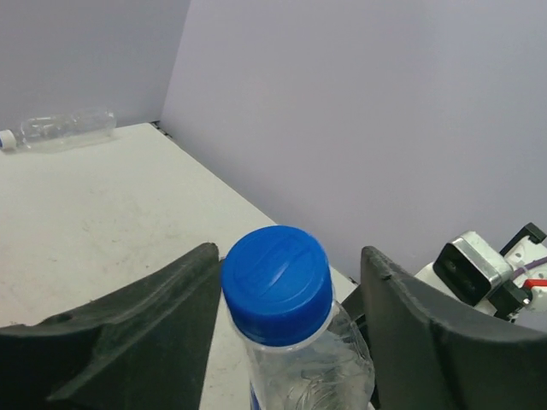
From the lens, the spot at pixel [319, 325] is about 9.8 cm away.
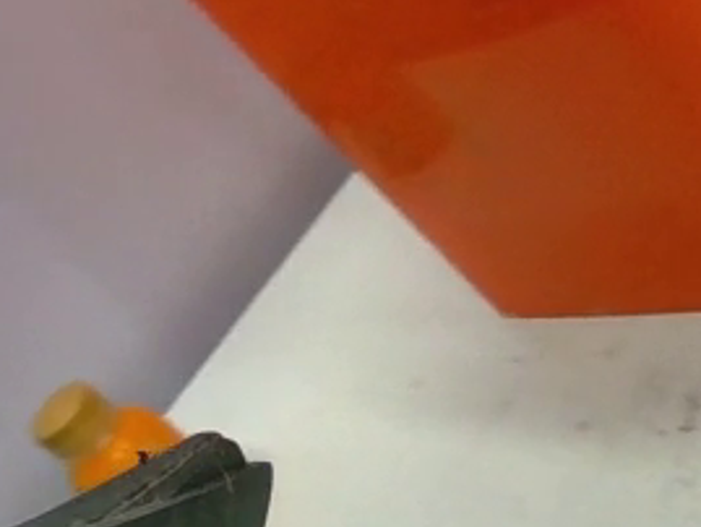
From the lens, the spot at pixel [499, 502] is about 55.6 cm away.
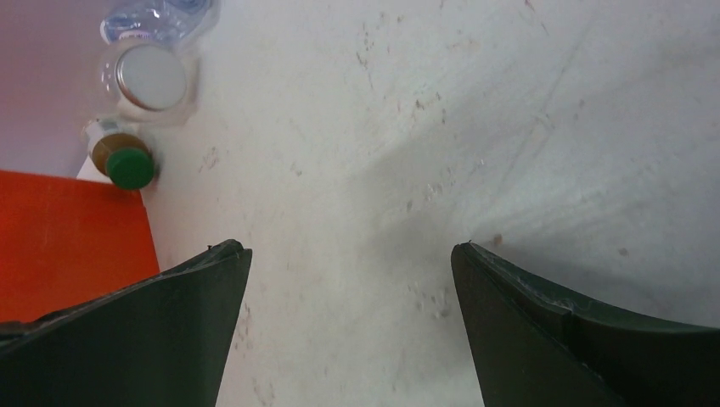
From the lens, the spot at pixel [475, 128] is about 15.9 cm away.
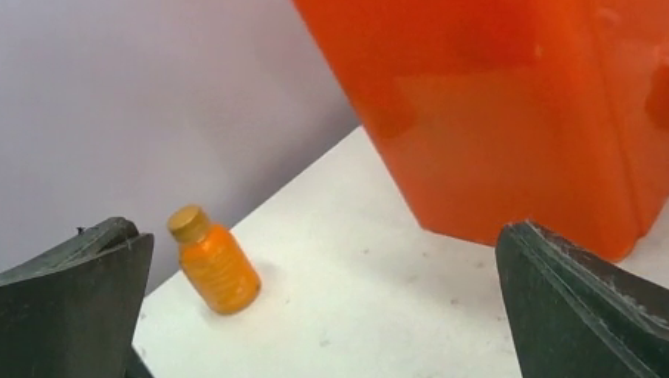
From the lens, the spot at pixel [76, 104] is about 73.5 cm away.
